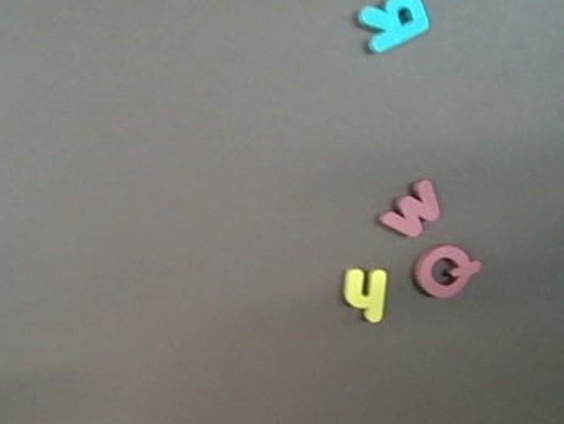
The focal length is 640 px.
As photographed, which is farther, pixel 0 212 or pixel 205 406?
pixel 205 406

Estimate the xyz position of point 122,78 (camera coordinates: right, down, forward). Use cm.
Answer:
(-9.0, -7.5, 36.1)

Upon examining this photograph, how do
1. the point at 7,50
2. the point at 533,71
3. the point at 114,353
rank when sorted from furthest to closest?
the point at 533,71 > the point at 114,353 > the point at 7,50

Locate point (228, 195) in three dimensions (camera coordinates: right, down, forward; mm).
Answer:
(-33, -9, 381)

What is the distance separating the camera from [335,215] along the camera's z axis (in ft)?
1.297

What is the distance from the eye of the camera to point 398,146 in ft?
1.302

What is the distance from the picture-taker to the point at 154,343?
0.384 m

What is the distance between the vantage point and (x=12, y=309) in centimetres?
36.5

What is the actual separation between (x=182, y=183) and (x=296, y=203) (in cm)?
6.9

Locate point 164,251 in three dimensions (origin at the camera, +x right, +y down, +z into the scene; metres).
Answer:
(-0.071, 0.024, 0.378)

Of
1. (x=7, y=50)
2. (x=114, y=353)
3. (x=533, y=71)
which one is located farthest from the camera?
(x=533, y=71)

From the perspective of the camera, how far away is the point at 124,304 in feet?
1.239

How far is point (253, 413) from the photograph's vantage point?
0.402 m

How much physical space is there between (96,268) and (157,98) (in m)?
0.105

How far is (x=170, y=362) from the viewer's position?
388 millimetres

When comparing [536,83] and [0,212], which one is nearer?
[0,212]

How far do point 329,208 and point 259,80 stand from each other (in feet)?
0.282

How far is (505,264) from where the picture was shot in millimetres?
421

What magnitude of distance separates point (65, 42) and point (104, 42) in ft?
0.071

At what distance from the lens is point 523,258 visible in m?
0.423

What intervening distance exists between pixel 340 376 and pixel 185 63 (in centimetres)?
21.5

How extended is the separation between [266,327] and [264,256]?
0.149 feet
